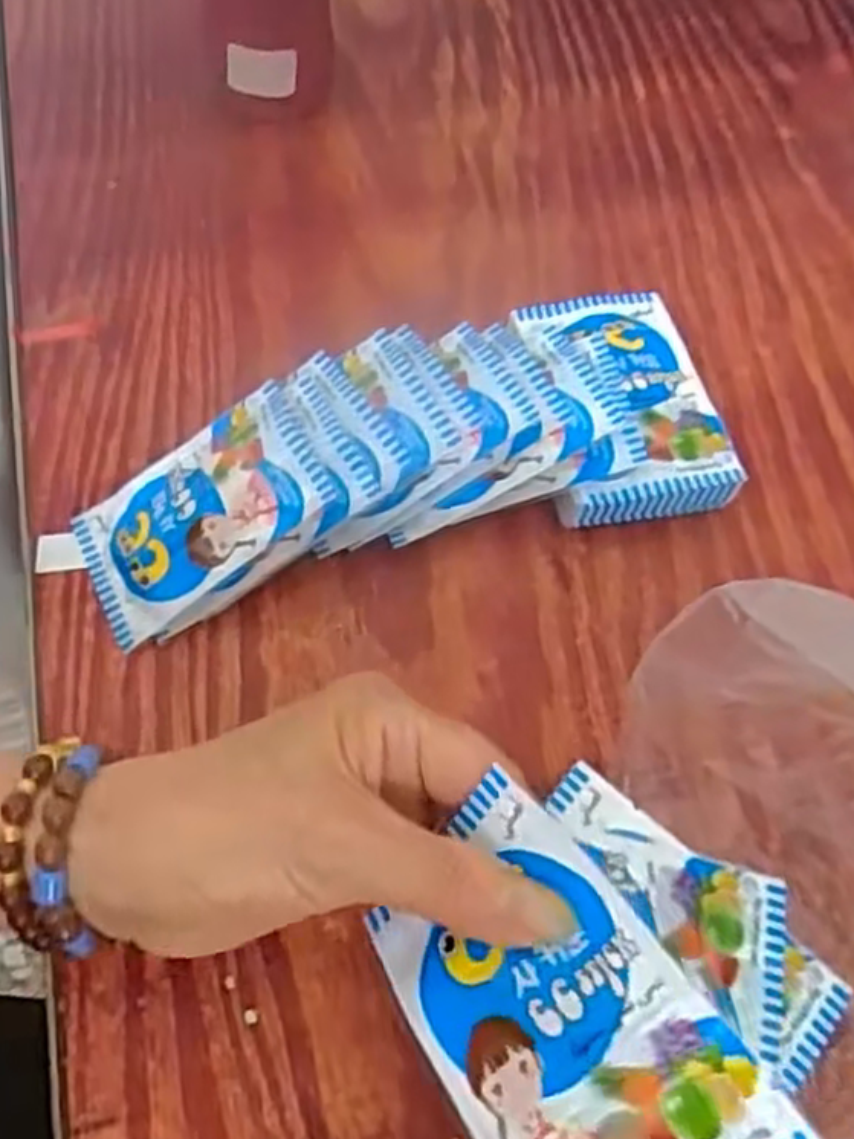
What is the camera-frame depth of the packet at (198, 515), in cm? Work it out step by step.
Edge pixels: (94, 593), (311, 446)
Physical size across the line of sight ≈ 10.2 cm
Size in pixels = √((311 - 94)² + (593 - 446)²) = 262 px
Focal length ≈ 1030 px
Depth = focal length · physical size / size in pixels = 1030 · 10.2 / 262 = 40.1 cm
